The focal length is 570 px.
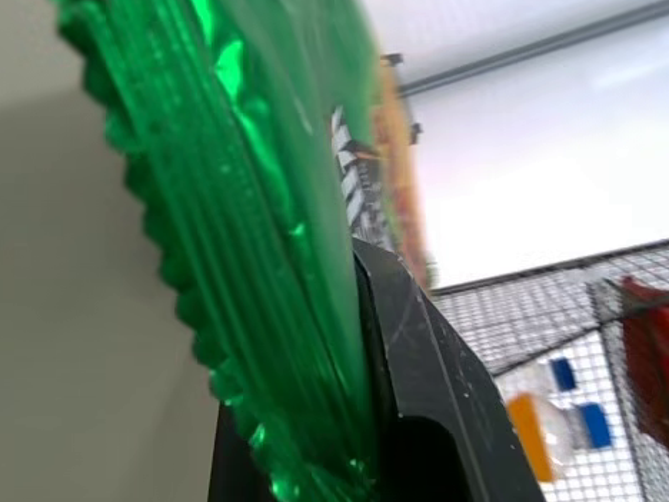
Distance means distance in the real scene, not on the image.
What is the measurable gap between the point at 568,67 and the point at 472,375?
861mm

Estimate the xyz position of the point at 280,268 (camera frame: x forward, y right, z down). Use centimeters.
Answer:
(5.9, -0.6, 0.2)

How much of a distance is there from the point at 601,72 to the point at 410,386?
875 millimetres

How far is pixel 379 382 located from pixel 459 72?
2.791ft

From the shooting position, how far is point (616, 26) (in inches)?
31.80

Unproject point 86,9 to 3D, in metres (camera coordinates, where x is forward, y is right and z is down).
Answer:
(0.051, -0.024, -0.023)

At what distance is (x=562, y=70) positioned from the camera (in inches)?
32.42

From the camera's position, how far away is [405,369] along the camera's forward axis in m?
0.07

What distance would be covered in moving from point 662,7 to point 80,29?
94.4cm

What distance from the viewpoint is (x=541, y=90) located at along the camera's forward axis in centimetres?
82.9

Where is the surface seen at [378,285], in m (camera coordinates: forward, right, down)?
(0.075, 0.006, 0.004)

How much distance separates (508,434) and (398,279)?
0.02 m

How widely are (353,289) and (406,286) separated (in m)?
0.01

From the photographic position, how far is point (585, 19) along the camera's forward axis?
81.8cm

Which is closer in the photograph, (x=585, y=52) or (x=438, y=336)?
(x=438, y=336)

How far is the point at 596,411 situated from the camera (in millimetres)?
385

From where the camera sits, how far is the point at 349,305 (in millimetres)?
65

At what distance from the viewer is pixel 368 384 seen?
0.211 ft

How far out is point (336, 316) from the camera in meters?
0.06

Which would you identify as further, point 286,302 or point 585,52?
point 585,52
